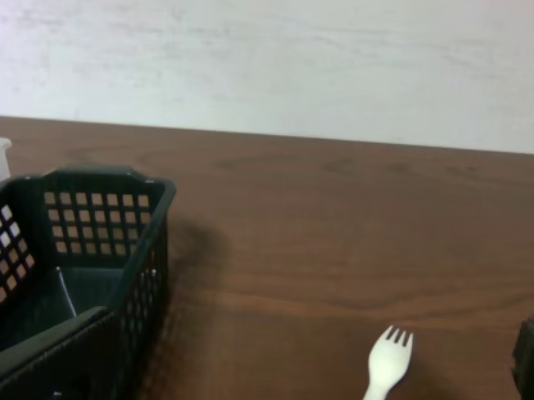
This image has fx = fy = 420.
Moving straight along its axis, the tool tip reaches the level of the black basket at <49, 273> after 208 millimeters.
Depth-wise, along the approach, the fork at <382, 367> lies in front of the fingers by 137 millimeters.
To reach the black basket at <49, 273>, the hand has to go left.
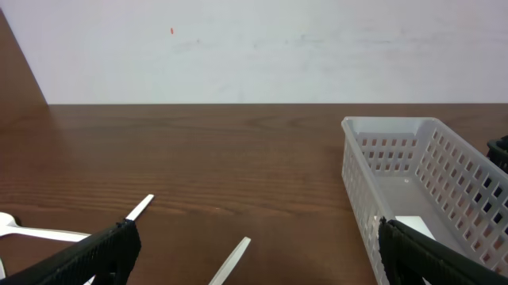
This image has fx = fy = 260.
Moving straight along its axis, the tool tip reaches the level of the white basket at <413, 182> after 235 millimeters.
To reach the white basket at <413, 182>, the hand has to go right.
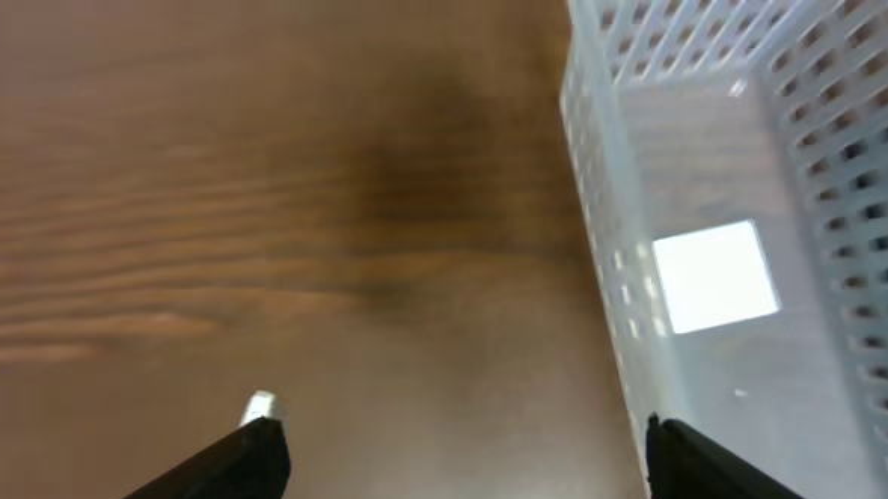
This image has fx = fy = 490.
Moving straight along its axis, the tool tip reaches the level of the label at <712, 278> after 140 millimeters.
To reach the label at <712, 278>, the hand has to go right.
